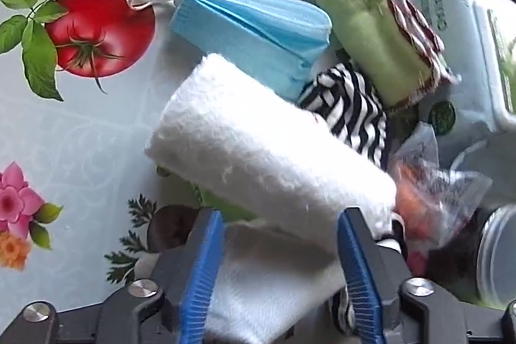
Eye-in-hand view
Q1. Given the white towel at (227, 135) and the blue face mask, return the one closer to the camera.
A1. white towel

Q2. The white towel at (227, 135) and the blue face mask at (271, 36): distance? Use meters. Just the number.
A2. 0.080

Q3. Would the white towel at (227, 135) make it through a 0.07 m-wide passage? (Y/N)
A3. Y.

